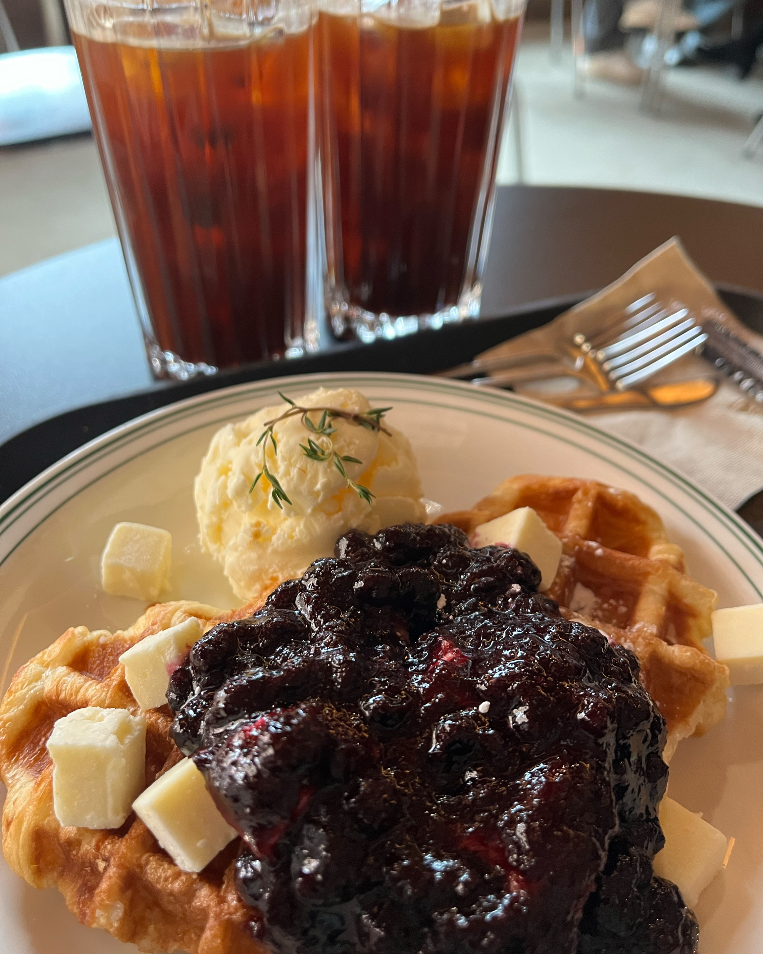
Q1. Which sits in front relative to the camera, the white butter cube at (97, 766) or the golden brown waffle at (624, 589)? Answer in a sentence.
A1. The white butter cube is closer.

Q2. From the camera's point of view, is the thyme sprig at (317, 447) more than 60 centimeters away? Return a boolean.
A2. false

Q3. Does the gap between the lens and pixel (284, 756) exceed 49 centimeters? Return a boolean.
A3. false

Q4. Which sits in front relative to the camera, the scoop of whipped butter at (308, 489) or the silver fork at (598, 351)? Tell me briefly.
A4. Should be the scoop of whipped butter.

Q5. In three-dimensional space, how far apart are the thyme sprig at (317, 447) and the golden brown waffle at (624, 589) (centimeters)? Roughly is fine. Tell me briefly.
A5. Around 9 centimeters, point to point.

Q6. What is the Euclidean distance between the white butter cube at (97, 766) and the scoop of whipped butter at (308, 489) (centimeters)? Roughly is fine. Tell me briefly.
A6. About 9 centimeters apart.

